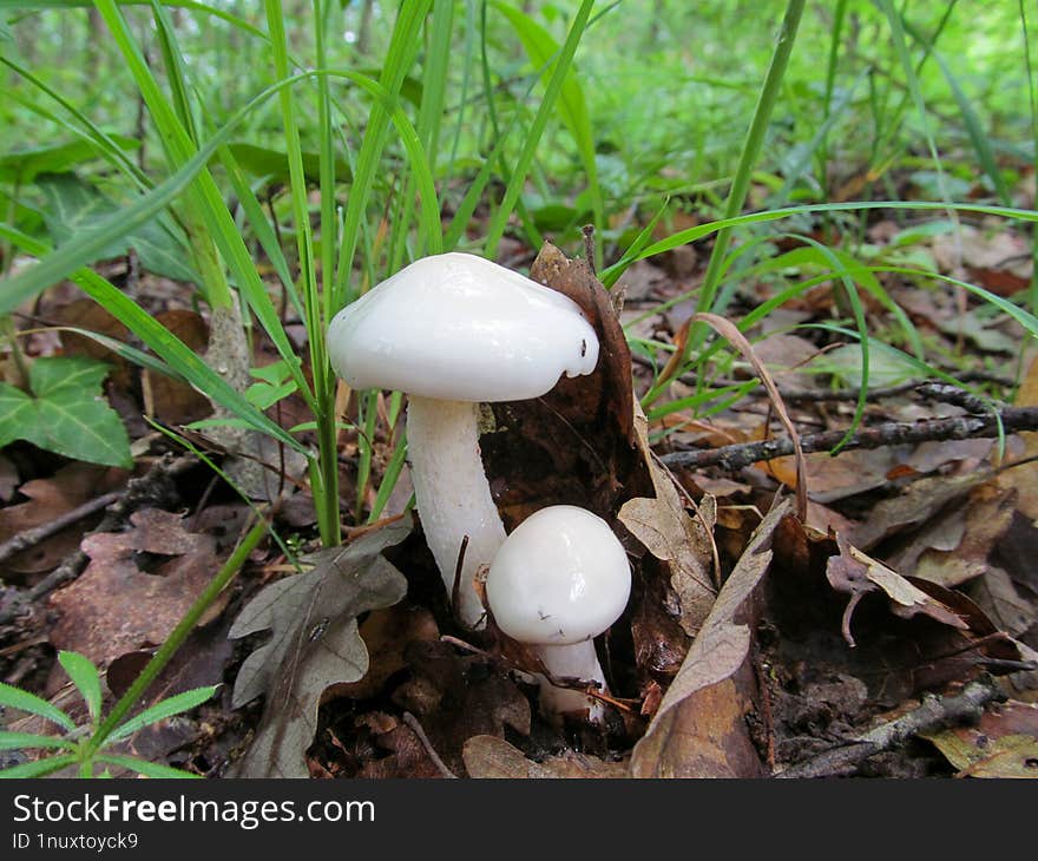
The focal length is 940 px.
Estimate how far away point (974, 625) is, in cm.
22.1
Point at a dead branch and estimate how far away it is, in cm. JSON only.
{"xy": [900, 729], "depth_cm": 20.1}
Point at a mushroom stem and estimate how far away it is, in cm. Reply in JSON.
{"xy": [452, 494], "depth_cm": 22.1}
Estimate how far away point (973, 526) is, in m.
0.252
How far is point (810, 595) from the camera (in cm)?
23.1
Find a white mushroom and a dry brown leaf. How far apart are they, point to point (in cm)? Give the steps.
White mushroom: at (448, 380), depth ≈ 18.5 cm
Dry brown leaf: at (714, 684), depth ≈ 19.3 cm
Gap in the image plane ≈ 8.2 cm
Depth gap = 19.3 - 18.5 = 0.8 cm
Total distance = sqrt(gap in the image plane^2 + depth gap^2) = sqrt(8.2^2 + 0.8^2) = 8.2 cm
